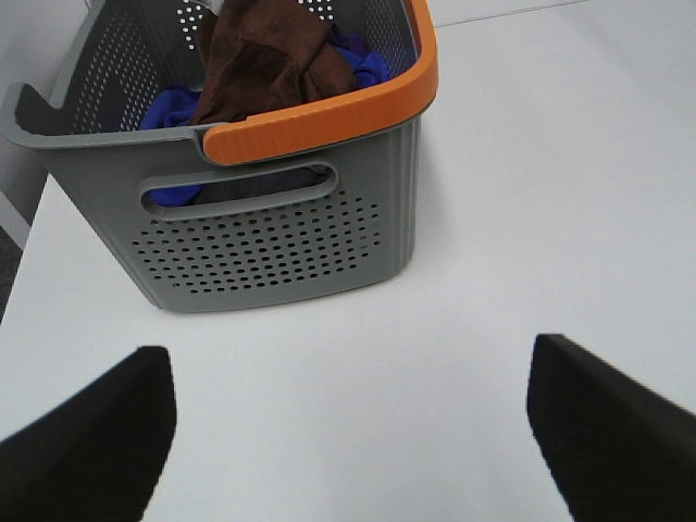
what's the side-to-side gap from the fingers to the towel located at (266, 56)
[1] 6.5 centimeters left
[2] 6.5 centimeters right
1
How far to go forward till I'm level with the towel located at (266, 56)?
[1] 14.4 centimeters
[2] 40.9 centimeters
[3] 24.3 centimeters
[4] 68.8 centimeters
2
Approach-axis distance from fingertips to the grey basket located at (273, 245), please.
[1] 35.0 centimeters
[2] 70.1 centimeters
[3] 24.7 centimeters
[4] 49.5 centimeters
3
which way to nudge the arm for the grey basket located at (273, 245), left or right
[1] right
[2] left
2
